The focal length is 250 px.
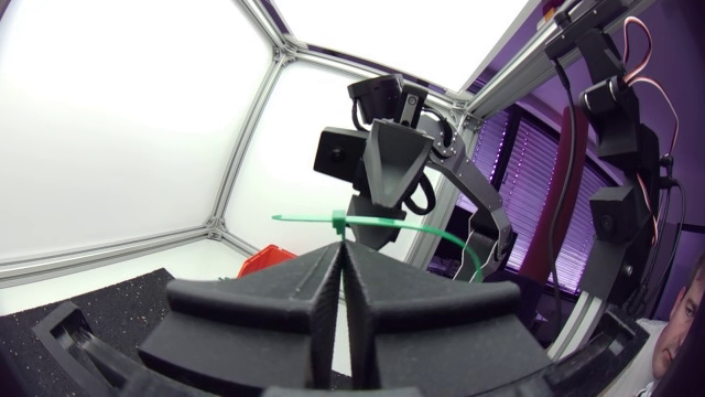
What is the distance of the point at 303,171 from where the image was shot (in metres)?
0.854

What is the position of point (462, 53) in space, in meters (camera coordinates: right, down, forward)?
(0.299, -0.315, 0.514)

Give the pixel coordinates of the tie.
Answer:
(384, 222)

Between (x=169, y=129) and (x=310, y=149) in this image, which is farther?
(x=310, y=149)

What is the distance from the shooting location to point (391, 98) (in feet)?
0.873

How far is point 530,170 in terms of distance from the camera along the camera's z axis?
90.57 inches

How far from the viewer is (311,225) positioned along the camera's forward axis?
84.4cm

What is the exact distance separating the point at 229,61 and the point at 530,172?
303.0 centimetres

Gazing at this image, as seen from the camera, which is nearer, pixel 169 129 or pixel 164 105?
pixel 164 105

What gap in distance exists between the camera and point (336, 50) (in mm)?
761

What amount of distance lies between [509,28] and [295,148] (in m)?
0.739

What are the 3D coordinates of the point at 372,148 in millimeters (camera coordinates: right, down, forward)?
(22, -23, 176)

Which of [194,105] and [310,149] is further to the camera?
[310,149]

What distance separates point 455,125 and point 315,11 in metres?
0.573

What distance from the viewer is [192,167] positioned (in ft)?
2.243

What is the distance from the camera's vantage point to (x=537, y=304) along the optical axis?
80.7 cm

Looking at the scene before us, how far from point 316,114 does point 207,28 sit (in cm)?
47.5

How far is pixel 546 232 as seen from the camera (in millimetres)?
1695
